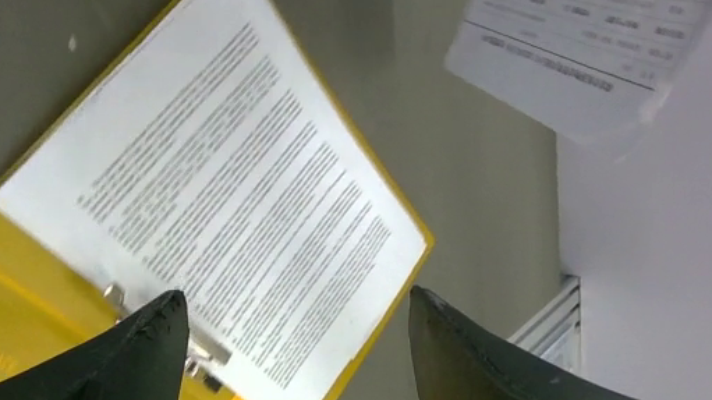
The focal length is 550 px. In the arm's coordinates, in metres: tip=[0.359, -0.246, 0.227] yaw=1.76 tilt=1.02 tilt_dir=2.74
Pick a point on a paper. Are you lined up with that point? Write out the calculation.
Paper: pixel (209, 174)
Spot straight below the gripper: (56, 244)
Offset right in the picture ~ 0.097 m
Offset up in the picture ~ 0.039 m
Picture right, in the arm's axes = (cos(yaw), sin(yaw)) = (cos(1.76), sin(1.76)) = (-0.188, 0.982)
Picture up, in the arm's axes = (-sin(yaw), cos(yaw)) = (-0.982, -0.188)
Move = offset right * picture right + offset up * picture up = 0.097 * (-0.188, 0.982) + 0.039 * (-0.982, -0.188) = (-0.057, 0.088) m
Goal = tip + move = (0.359, -0.246) + (-0.057, 0.088) = (0.302, -0.158) m
Distance to move = sqrt((-0.057)**2 + 0.088**2) = 0.105 m
Lined up (within 0.02 m)? 0.105 >= 0.02, so no
